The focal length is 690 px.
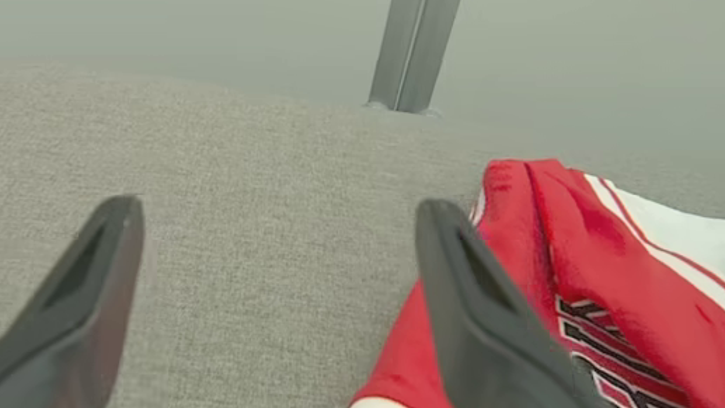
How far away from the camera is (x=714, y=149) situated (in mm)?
882

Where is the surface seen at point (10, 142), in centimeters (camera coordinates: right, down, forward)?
(-19.3, -3.4, 35.2)

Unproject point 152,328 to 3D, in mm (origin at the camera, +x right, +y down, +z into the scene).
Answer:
(-83, 49, 261)

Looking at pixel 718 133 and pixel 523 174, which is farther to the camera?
pixel 718 133

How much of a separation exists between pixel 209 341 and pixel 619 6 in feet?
2.221

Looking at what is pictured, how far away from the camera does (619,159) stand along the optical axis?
19.32 inches

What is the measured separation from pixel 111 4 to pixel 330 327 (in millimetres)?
599

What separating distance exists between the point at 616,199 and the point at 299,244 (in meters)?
0.162

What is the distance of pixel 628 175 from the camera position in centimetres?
46.7

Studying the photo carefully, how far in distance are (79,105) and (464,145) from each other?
24.8 centimetres

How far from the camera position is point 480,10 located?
2.549 feet

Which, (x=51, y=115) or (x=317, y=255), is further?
(x=51, y=115)

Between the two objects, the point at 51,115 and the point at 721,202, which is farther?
the point at 721,202

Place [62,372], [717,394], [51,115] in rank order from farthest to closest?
[51,115]
[717,394]
[62,372]

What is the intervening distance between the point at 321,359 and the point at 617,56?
66.3 centimetres

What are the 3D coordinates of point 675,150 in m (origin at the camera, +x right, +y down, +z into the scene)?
(0.370, -0.066, 0.879)

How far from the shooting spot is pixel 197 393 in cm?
24.2

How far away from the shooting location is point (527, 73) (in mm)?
819

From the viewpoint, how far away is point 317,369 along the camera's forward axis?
265mm

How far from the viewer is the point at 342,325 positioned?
0.940ft

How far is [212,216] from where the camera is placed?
0.328 meters

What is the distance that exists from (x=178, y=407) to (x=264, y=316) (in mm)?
56

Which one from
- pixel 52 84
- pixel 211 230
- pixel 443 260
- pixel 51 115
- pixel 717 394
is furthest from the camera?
pixel 52 84
